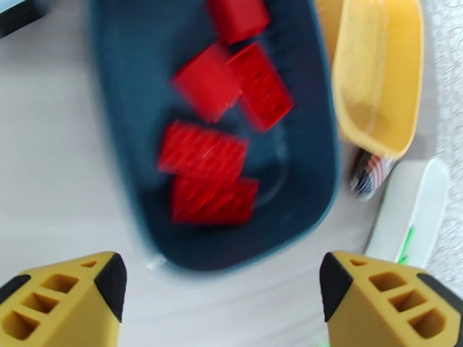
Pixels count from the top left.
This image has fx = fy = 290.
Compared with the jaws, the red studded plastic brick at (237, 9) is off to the right.
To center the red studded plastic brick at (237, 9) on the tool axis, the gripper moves 17 mm right and 79 mm up.
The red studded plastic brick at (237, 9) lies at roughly 200 mm from the camera.
